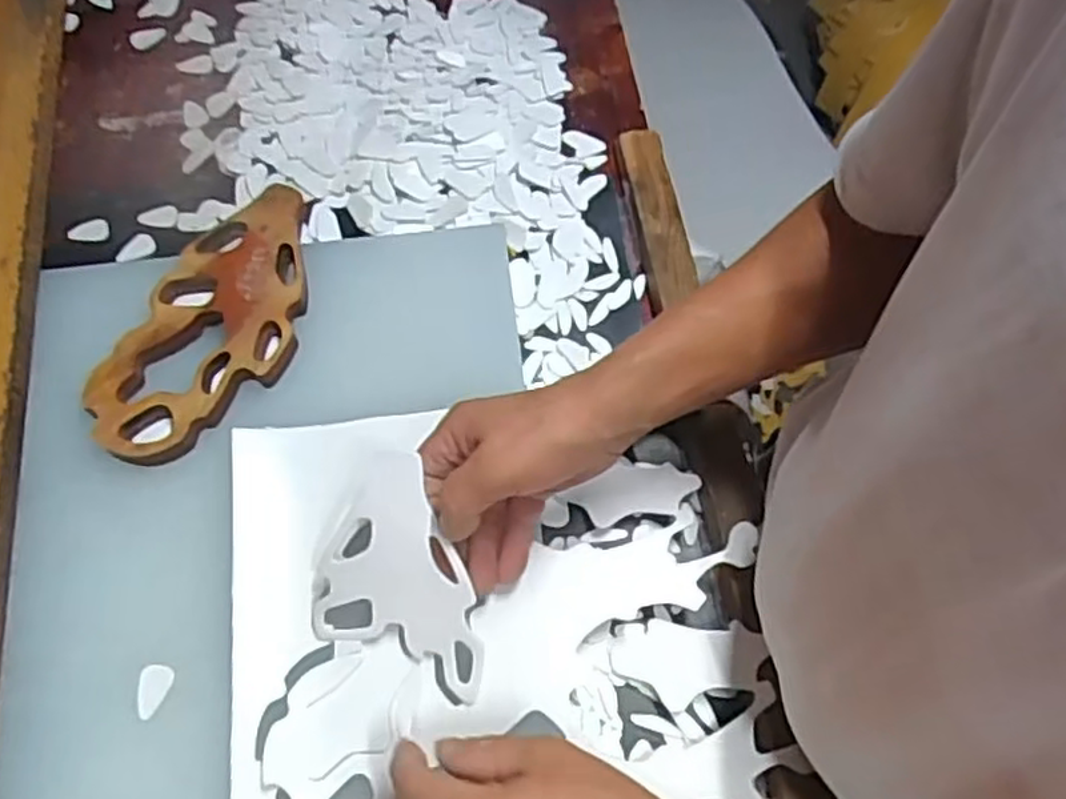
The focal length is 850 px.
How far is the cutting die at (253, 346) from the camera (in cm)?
60.9
